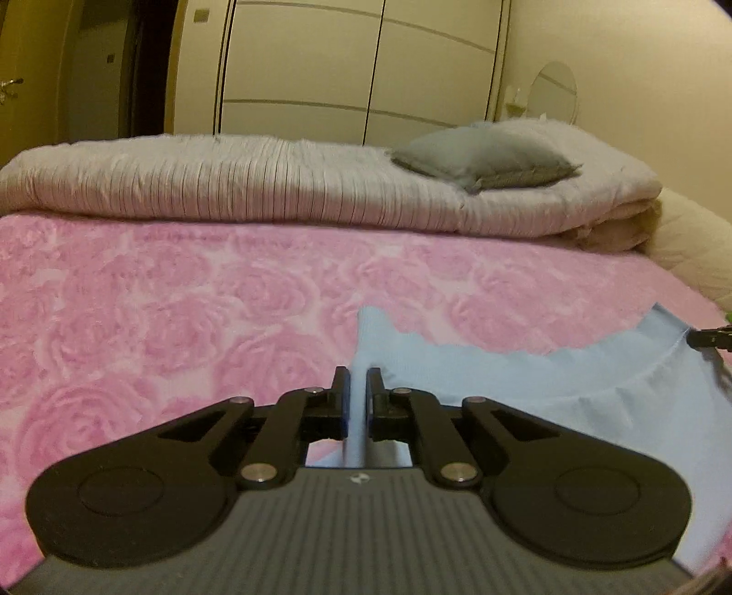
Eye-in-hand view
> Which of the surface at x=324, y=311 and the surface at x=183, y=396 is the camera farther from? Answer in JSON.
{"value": "surface at x=324, y=311"}
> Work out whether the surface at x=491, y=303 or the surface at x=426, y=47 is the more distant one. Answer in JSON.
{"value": "surface at x=426, y=47"}
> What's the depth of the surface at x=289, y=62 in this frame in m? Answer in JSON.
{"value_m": 1.52}
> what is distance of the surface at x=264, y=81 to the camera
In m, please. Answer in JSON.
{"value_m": 1.55}
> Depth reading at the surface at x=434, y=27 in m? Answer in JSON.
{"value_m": 1.53}
